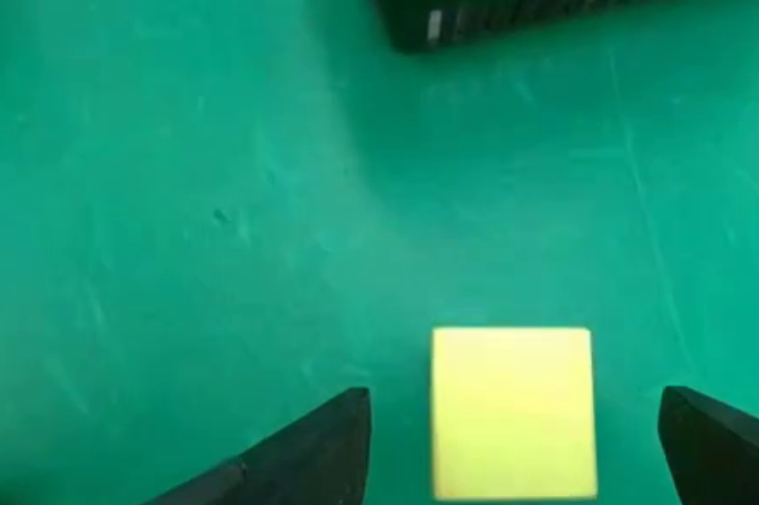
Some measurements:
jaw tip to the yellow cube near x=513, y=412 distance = 0.1 cm.
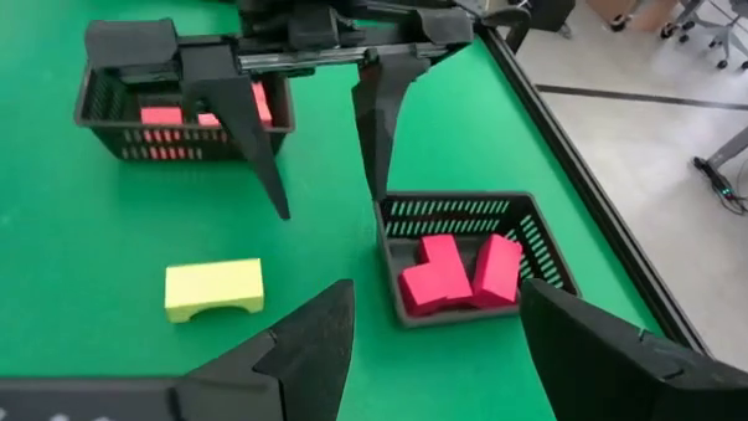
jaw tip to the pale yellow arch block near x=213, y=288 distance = 19.8 cm.
